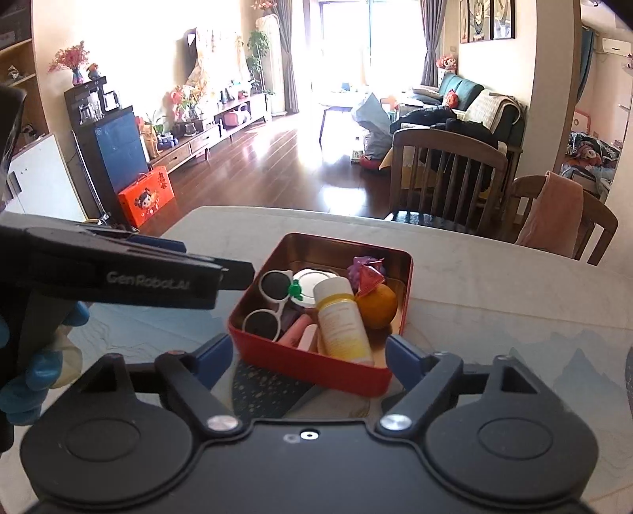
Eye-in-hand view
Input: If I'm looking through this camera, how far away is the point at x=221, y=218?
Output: 23 inches
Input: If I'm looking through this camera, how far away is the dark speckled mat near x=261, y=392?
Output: 12 inches
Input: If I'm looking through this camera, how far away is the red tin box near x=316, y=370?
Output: 11 inches
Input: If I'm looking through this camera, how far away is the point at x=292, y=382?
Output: 12 inches
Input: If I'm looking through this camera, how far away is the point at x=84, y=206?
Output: 65 inches
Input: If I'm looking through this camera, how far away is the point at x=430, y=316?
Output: 15 inches
